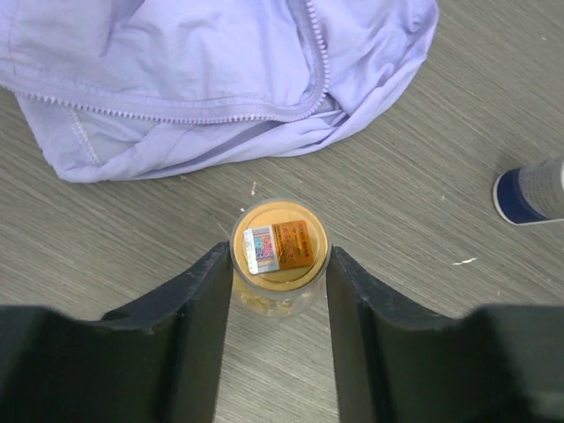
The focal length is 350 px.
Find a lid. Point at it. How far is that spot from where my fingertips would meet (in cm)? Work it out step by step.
Where the fingertips would meet: at (277, 252), depth: about 14.9 cm
Lid: at (270, 211), depth: about 13.9 cm
Ahead = object depth - fingertip depth = 13.9 - 14.9 = -1.0 cm
Right of the fingertips: about -0.2 cm
Down from the fingertips: about -1.7 cm
Straight-line distance = sqrt(ahead^2 + right^2 + down^2) = sqrt((-1.0)^2 + (-0.2)^2 + (-1.7)^2) = 2.0 cm
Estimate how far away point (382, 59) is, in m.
0.260
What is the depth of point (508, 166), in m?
0.313
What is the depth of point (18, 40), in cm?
18.6
